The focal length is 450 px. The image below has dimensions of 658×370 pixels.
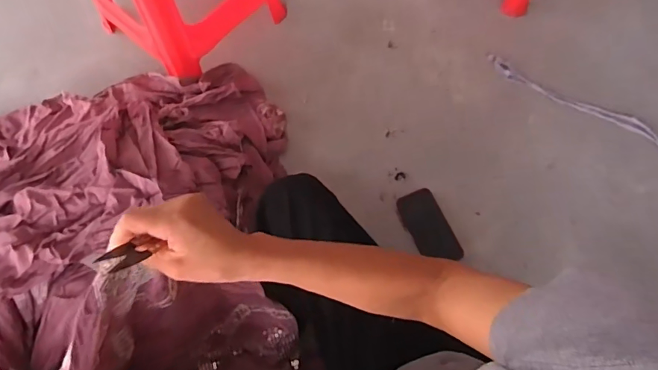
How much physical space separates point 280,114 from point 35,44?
26.04 inches

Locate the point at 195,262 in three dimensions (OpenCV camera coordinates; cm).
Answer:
(-11.2, 6.5, 37.3)

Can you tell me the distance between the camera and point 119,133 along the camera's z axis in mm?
789

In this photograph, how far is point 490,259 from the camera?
2.962 ft

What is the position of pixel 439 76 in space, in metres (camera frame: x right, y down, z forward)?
(0.256, -0.251, 1.035)

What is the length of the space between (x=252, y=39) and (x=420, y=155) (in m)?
0.503

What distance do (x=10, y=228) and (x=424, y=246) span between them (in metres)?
0.727

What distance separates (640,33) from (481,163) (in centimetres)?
55.0

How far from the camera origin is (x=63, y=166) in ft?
2.506

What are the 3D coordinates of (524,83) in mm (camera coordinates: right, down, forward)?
(445, -232, 1020)

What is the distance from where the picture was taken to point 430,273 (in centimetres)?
41.8

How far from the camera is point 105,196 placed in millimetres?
722

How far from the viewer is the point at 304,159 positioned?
99.4 cm

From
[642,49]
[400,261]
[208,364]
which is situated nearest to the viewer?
[400,261]

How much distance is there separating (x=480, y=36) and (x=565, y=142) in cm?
32.8

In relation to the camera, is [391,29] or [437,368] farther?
[391,29]

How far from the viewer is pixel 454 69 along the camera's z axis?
1.038m

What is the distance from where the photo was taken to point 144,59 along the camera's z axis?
43.15 inches

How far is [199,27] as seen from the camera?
934mm

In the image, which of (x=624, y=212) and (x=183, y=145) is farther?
(x=624, y=212)

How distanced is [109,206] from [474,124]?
75.4 cm

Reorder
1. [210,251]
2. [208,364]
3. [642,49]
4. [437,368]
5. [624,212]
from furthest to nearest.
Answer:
1. [642,49]
2. [624,212]
3. [208,364]
4. [437,368]
5. [210,251]

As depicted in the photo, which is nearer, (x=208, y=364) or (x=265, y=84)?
(x=208, y=364)
